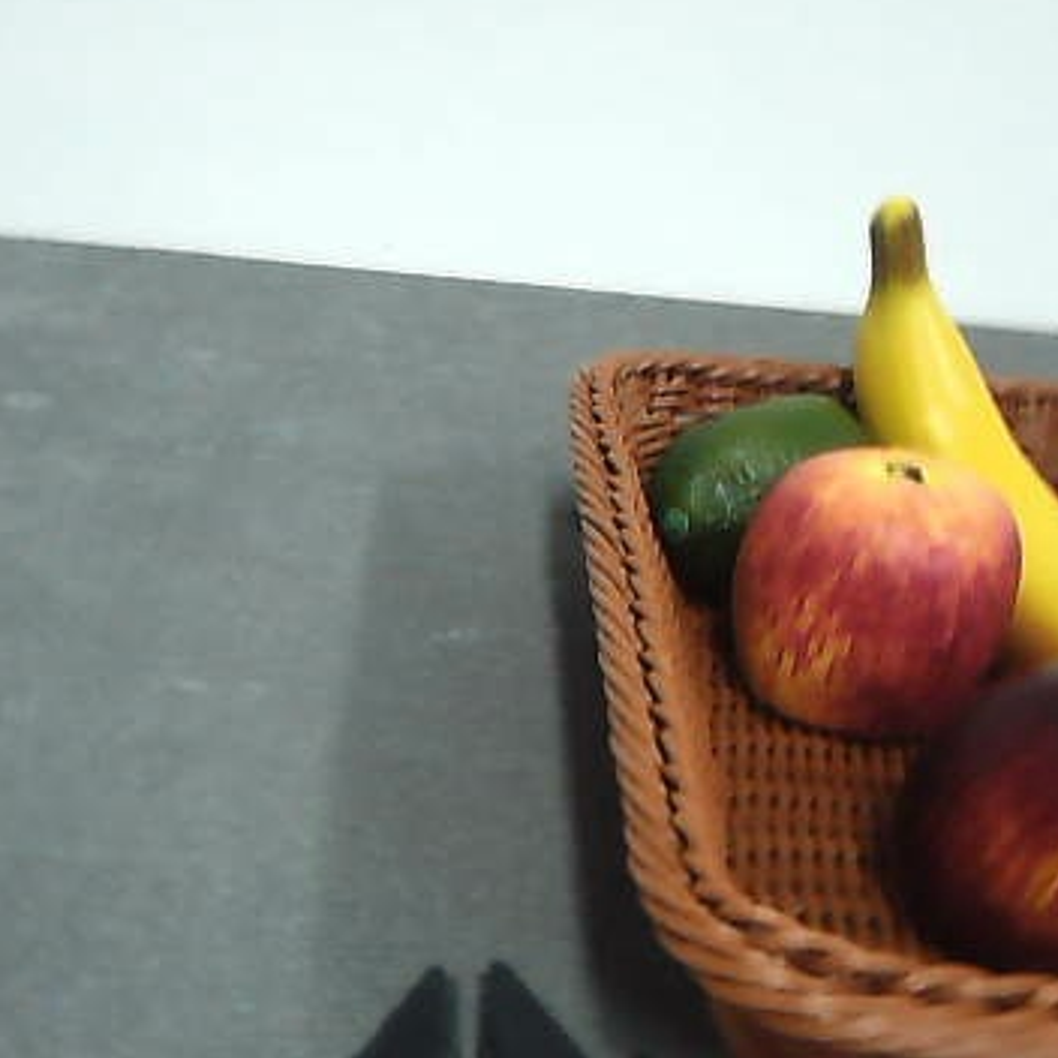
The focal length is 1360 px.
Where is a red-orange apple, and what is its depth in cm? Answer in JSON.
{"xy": [879, 569], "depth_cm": 32.0}
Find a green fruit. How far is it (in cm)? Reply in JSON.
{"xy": [710, 479], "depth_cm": 38.4}
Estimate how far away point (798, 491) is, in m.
0.337
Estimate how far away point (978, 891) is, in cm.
26.8
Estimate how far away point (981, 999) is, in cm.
21.0
